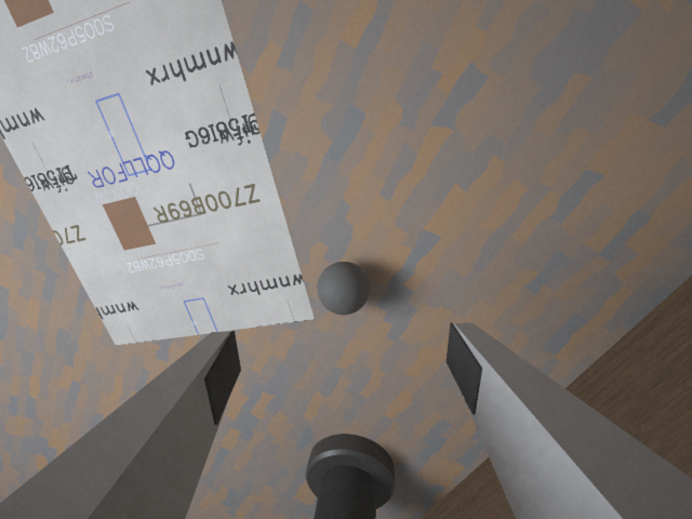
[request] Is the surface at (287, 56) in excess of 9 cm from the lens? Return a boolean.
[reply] true
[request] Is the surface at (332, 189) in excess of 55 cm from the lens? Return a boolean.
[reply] false
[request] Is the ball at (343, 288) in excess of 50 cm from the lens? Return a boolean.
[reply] false
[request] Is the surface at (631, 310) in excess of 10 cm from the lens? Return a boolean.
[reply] true
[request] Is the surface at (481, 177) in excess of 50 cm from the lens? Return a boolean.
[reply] false
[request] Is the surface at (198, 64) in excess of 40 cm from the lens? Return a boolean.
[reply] false
